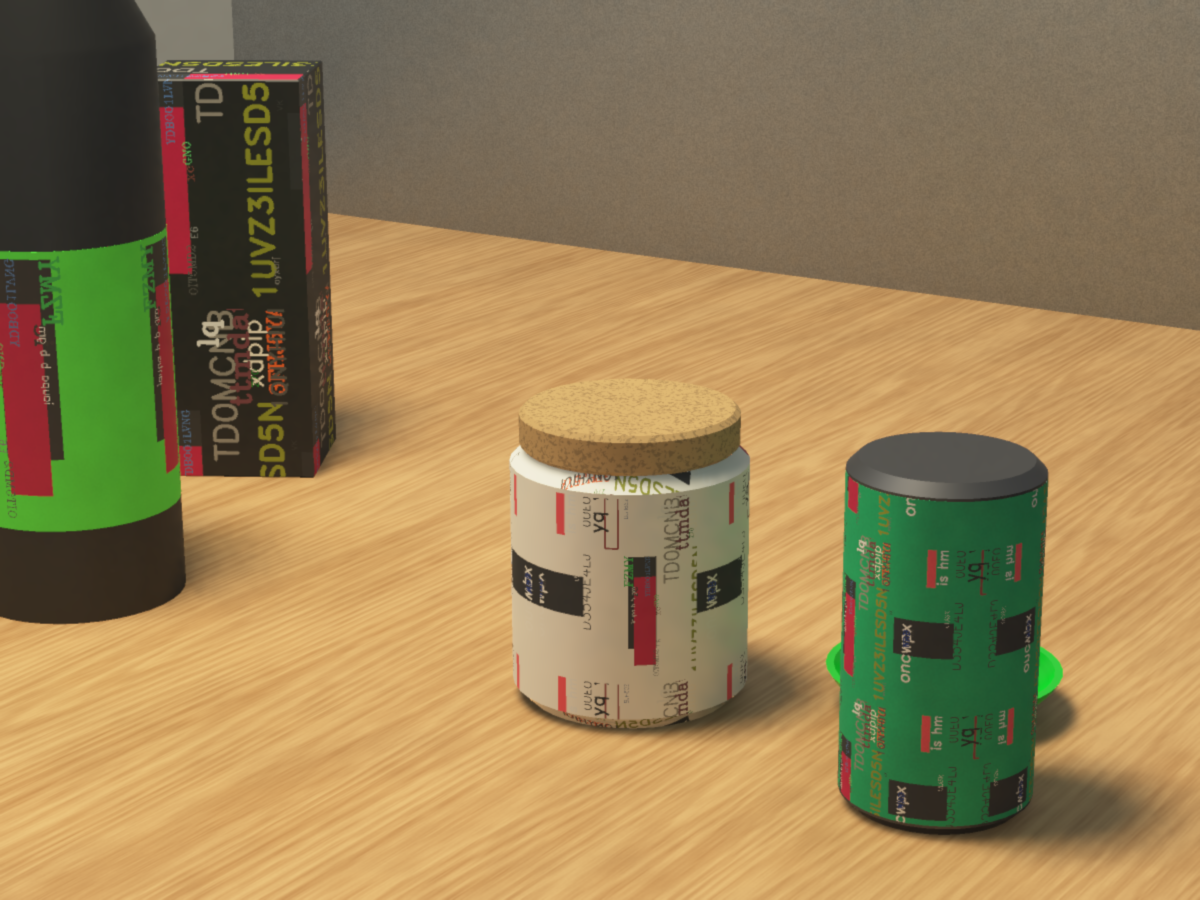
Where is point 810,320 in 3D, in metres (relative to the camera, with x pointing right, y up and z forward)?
(0.128, 0.079, 1.501)

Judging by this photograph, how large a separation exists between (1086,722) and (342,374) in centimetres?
59.4

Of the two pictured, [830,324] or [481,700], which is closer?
[481,700]

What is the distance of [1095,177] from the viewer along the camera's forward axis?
4.870 feet

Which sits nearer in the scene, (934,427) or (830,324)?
(934,427)

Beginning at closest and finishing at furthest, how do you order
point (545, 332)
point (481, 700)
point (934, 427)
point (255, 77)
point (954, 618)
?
1. point (954, 618)
2. point (481, 700)
3. point (255, 77)
4. point (934, 427)
5. point (545, 332)

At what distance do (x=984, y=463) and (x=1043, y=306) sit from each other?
0.744m

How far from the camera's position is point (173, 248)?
1.168m

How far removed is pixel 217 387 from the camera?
1187mm

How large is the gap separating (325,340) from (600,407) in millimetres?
348

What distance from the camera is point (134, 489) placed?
1005 mm

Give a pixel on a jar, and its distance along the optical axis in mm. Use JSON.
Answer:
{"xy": [630, 552], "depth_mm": 876}

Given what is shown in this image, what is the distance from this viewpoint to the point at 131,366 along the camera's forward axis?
3.253 ft

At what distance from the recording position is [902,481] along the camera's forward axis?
0.786 meters

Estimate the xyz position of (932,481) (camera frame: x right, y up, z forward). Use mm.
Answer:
(105, -10, 782)

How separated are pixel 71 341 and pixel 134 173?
71 millimetres

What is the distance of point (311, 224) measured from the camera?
1.180 metres

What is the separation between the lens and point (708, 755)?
87.9 centimetres
